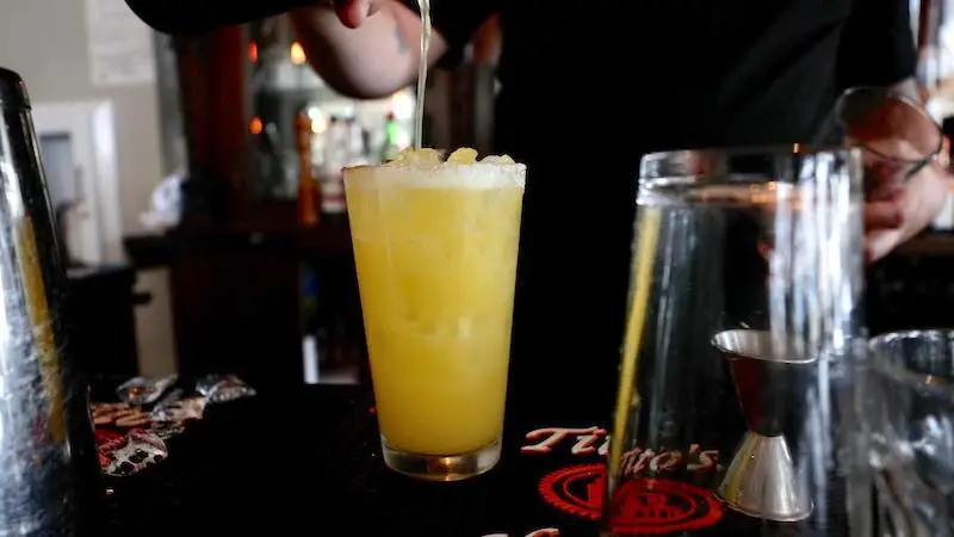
Question: Give the 3D distance separating the white foam on drink located at <440, 174> and the metal jigger located at <764, 423>. (Unit: m) Tell me briefly.
Answer: Close to 0.208 m.

Question: the depth at the metal jigger in m? Tell me briefly.
Answer: It's 0.460 m away.

Question: Which is more close to camera, the white foam on drink or the glass rim located at <726, 165>? Tell me briefly.
Answer: That's the glass rim.

